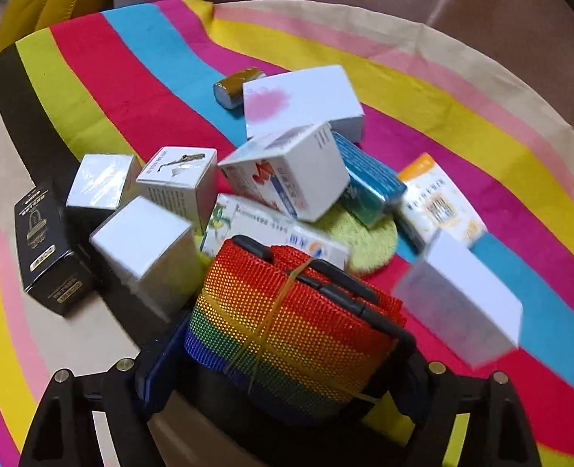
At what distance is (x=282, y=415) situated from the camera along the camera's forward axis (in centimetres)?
7.6

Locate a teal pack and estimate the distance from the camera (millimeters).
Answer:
[370,180], 143 millimeters

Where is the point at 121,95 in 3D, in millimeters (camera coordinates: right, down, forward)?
(-139, -120, 157)

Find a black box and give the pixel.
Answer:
(47, 245)

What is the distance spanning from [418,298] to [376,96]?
16.8 cm

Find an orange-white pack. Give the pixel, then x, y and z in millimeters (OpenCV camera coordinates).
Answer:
(439, 205), at (107, -20, 153)

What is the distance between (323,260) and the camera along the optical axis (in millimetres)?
91

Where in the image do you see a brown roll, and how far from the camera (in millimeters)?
[238,85], 189 millimeters

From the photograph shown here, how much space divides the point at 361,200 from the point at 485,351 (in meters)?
0.125

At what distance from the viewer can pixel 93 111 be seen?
0.141m

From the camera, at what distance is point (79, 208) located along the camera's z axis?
0.117 m

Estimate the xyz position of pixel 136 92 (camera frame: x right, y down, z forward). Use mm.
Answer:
(-130, -125, 166)

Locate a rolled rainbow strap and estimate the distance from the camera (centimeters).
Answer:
(293, 331), 7.3 centimeters

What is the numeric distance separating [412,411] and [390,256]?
103 mm

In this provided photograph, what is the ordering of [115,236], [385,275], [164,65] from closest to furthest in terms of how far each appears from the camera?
[115,236]
[385,275]
[164,65]

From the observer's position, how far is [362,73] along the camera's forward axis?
187mm

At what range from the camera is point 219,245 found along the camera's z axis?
0.389 feet

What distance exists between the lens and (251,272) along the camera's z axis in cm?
8.1

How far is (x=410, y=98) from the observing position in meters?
0.173

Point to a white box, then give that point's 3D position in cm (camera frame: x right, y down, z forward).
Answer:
[459, 295], at (9.2, 3.2, 10.9)

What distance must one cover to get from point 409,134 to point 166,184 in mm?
188

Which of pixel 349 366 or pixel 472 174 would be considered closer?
pixel 349 366

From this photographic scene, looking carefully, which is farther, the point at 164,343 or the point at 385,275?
the point at 385,275
